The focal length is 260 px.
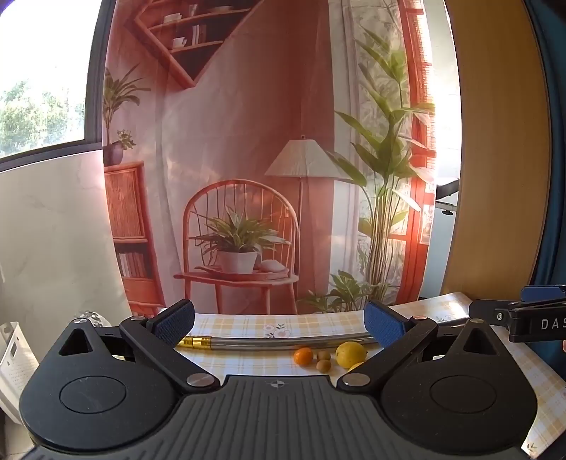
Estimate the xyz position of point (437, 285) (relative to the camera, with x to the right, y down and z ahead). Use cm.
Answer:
(68.8, 20.1, 98.4)

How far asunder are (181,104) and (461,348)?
36.89 inches

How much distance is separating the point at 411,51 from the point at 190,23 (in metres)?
0.782

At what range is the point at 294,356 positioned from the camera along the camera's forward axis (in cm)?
48.9

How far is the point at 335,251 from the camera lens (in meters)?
0.919

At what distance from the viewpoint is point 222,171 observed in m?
0.837

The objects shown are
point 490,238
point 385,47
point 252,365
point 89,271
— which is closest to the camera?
point 252,365

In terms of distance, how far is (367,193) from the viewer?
0.843m

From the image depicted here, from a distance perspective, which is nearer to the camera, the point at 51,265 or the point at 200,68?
the point at 200,68

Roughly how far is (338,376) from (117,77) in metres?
1.171

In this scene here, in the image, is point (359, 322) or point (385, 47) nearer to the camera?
point (359, 322)

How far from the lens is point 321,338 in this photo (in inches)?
21.06

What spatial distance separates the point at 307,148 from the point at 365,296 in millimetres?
580

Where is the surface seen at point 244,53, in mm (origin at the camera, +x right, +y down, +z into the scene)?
(-107, -602, 706)

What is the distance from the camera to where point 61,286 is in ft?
3.138

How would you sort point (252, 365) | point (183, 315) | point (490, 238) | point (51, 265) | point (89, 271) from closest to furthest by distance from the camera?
point (183, 315) → point (252, 365) → point (490, 238) → point (51, 265) → point (89, 271)

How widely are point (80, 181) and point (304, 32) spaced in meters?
1.109

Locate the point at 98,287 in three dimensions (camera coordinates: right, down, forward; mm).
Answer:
(-917, 250, 1111)

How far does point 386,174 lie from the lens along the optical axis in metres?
0.819

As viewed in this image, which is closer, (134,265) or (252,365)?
(252,365)

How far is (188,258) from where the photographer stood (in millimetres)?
942

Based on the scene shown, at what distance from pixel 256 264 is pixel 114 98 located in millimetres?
847

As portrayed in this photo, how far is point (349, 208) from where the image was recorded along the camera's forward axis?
0.864 meters
